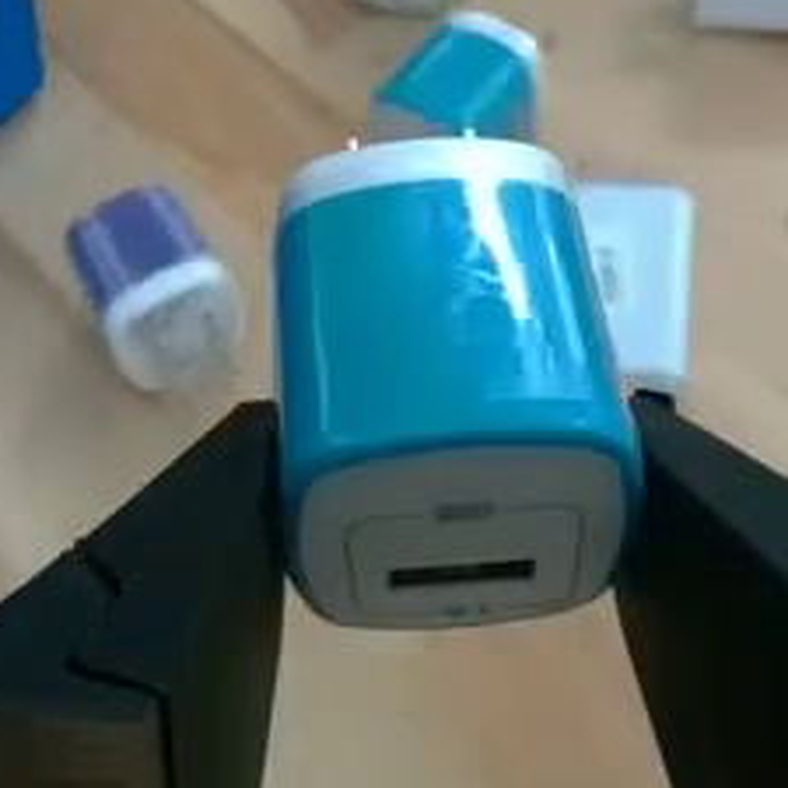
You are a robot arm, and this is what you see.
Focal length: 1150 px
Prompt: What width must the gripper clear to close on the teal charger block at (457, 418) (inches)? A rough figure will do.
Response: roughly 1 inch

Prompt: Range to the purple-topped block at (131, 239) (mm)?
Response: Somewhere near 252 millimeters.

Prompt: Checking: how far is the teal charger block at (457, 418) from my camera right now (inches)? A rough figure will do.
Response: 3 inches or so.

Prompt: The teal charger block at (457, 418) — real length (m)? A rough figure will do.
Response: I make the teal charger block at (457, 418) about 0.04 meters.

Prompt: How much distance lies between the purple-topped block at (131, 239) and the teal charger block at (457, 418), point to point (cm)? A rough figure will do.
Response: Around 18 centimeters, point to point.

